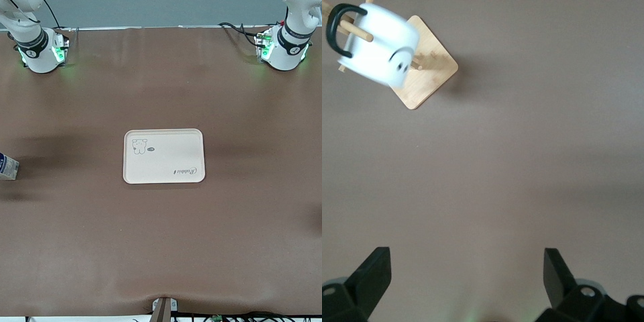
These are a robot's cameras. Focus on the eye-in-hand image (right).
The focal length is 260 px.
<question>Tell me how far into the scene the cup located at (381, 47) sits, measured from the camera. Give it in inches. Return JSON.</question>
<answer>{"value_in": 13.1}</answer>
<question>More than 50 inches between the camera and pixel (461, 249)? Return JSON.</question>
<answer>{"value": false}</answer>
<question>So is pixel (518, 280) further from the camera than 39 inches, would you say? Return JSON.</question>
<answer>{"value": false}</answer>
